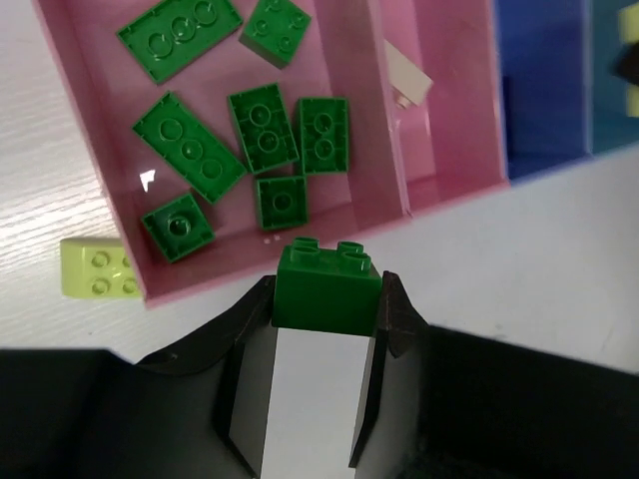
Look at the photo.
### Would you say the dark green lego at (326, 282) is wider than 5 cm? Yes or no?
No.

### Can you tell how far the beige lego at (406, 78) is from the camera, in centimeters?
25.0 cm.

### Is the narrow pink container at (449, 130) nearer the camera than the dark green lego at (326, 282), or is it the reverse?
The dark green lego.

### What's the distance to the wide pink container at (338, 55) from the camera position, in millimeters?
245 mm.

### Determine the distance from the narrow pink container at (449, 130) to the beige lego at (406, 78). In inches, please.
2.1 in.

